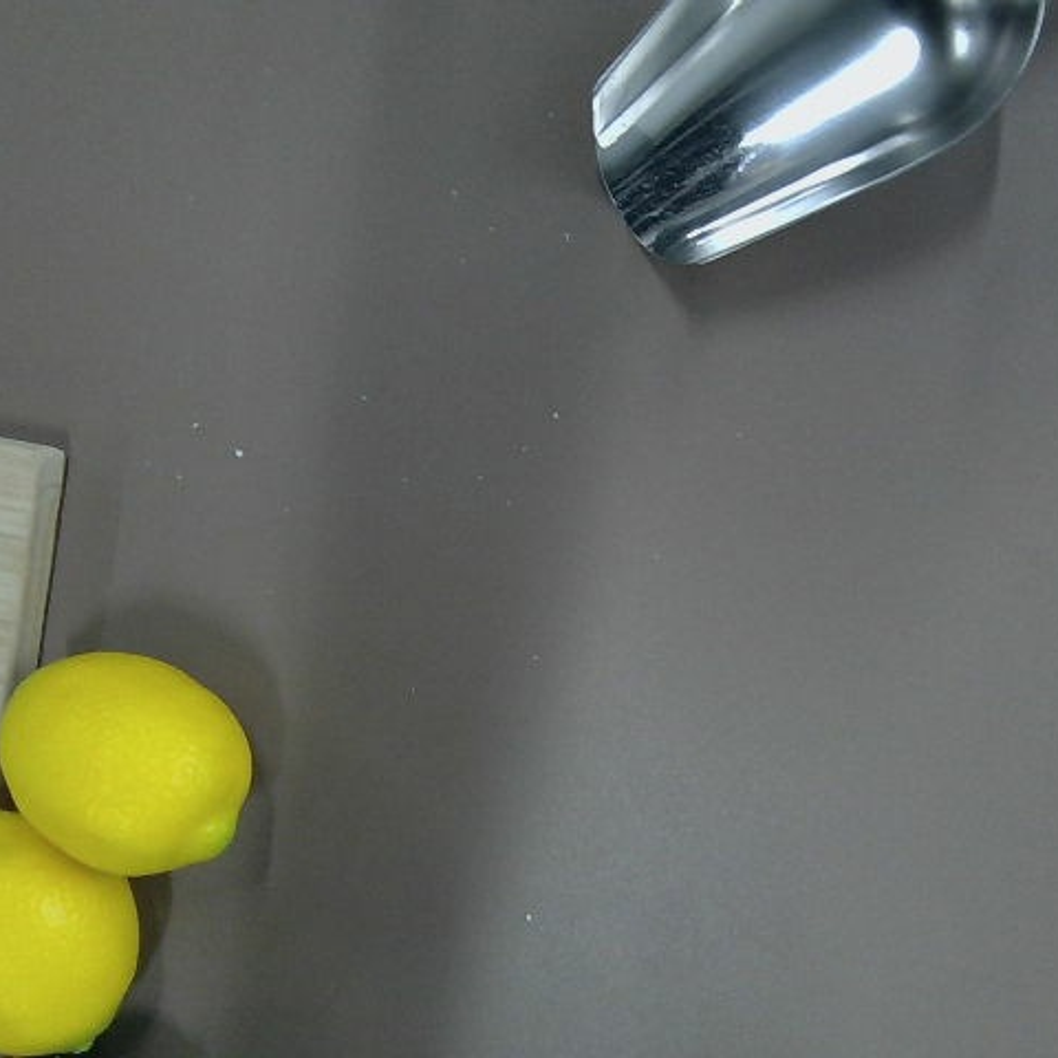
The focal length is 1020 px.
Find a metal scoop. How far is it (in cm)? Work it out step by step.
Position in the image: (746, 115)
Edges: (596, 131), (970, 131)
Span in the image = 970 - 596 = 374 px
Real span ≈ 11.8 cm
Depth = focal length × real span / span in the image = 1020 × 11.8 / 374 = 32.2 cm
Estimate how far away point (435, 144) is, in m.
0.36
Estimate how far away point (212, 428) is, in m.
0.37
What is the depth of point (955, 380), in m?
0.34
